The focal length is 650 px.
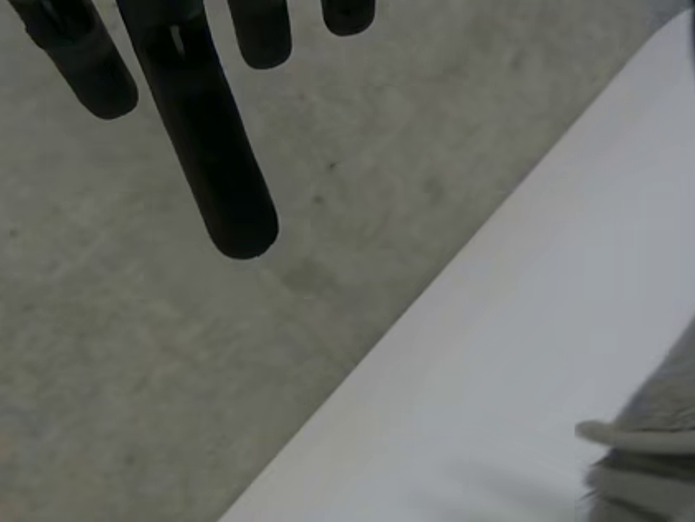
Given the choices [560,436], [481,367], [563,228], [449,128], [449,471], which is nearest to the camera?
[560,436]

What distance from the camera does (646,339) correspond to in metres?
0.33

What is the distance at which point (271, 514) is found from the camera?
519mm

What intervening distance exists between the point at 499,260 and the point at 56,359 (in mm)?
413

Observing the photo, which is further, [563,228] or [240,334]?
[240,334]

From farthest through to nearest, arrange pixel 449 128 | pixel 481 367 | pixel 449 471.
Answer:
pixel 449 128
pixel 481 367
pixel 449 471

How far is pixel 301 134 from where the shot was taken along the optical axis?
0.69m

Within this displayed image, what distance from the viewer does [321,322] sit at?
2.212 feet

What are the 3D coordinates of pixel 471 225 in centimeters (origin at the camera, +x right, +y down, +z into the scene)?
(14.3, -4.1, 74.6)

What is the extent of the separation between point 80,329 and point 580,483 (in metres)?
0.47

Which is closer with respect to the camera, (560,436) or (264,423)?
(560,436)

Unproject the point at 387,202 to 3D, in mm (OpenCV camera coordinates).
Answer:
(44, -64, 714)

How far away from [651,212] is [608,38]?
0.50m

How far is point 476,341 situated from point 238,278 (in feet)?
0.87

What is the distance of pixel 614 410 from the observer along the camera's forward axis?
0.30 metres

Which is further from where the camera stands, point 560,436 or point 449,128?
point 449,128

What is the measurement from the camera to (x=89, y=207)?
61.0cm

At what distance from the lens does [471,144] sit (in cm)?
76.0

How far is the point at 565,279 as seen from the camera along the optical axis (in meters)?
0.46

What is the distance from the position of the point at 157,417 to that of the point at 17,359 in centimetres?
13.3

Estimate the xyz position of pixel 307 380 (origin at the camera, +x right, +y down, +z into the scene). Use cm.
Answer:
(-4.0, 12.3, 66.2)

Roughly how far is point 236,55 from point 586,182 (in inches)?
14.56

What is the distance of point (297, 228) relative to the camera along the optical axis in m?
0.68
